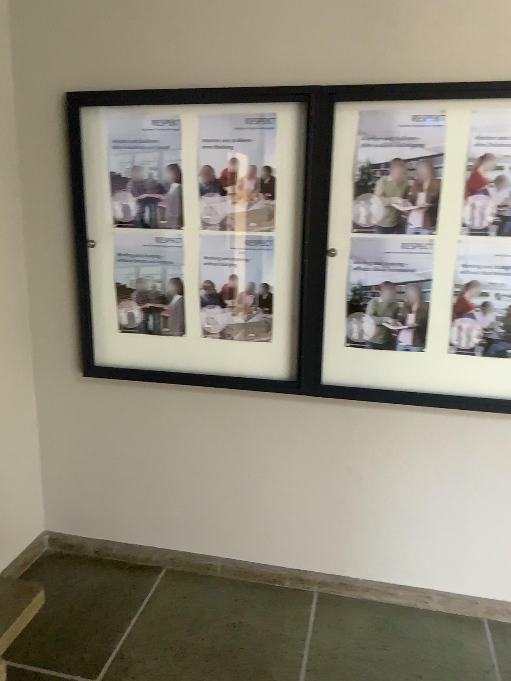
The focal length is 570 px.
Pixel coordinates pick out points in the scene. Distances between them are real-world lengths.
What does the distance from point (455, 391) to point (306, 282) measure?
70cm

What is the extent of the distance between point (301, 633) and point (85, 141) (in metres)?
2.07

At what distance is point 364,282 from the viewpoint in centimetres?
211

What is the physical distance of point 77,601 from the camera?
2289 millimetres

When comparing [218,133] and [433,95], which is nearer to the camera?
[433,95]

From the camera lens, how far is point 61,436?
8.38 ft

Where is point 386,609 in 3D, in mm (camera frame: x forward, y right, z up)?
(2277, 529, -1112)

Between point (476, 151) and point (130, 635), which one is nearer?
point (476, 151)

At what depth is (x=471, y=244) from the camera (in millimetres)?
2002

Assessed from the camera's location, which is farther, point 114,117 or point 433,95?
point 114,117

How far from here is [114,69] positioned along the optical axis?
2146 mm

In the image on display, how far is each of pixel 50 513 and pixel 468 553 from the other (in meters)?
1.85

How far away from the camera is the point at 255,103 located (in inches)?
80.3

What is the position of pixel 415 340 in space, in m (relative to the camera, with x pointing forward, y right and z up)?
(2.12, 0.60, -0.03)

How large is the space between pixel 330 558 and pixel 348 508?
254 millimetres

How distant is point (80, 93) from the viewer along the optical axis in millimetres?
2186

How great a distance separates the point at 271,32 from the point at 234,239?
2.42 feet

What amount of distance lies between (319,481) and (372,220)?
3.52ft

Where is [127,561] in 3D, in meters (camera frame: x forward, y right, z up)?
(2.54, -0.57, -1.02)

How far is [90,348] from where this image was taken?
2418 millimetres

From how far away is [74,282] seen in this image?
2.38 metres

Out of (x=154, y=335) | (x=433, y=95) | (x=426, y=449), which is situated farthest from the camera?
(x=154, y=335)

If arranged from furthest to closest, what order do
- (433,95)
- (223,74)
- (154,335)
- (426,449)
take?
(154,335), (426,449), (223,74), (433,95)
